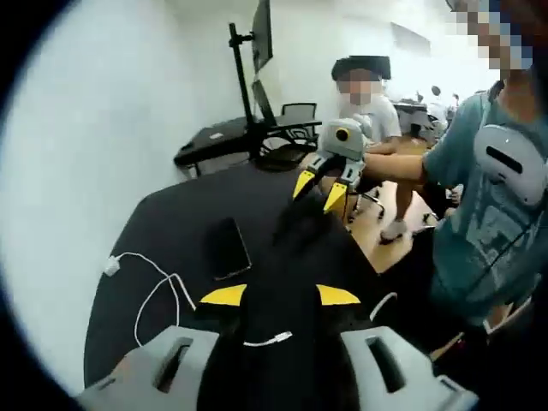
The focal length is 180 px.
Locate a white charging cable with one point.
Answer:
[177,299]

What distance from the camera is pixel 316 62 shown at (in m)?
1.87

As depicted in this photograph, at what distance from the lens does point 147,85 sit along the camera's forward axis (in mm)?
723

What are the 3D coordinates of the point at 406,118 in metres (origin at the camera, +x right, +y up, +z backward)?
(2.662, 1.792, -2.708)

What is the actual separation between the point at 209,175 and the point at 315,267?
1.879 ft

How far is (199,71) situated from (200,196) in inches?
83.64

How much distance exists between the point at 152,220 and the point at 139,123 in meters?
0.59

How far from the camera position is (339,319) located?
70 mm

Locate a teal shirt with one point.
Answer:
[479, 205]

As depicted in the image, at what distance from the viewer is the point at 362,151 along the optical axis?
0.29m

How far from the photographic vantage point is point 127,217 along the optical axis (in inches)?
21.13

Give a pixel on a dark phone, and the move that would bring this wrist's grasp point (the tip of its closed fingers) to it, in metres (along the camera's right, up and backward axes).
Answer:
[229, 248], offset (-0.097, -0.041, -0.242)

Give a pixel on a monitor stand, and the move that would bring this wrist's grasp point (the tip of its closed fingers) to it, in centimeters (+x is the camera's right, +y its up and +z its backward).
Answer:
[241,79], offset (-17.8, 69.5, -62.4)

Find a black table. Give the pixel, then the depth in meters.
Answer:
(180,223), 0.466 meters

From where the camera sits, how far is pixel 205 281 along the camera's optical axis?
0.31m

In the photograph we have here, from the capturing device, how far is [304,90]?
83.08 inches

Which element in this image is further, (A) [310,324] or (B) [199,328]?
(A) [310,324]

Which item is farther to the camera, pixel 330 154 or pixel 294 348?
pixel 330 154

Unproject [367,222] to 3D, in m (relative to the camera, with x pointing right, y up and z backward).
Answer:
(0.774, -0.143, -1.410)

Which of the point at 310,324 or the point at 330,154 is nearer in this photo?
the point at 310,324

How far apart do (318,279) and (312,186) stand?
6.22 inches

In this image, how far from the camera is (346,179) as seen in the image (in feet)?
0.91
